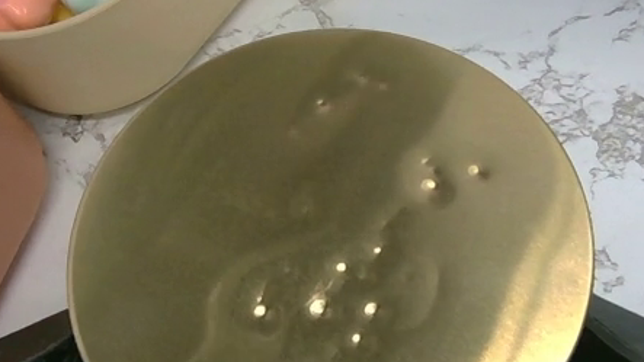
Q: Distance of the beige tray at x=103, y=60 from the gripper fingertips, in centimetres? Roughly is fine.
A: Around 10 cm, I'd say.
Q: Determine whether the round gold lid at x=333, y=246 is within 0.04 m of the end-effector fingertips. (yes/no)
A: No
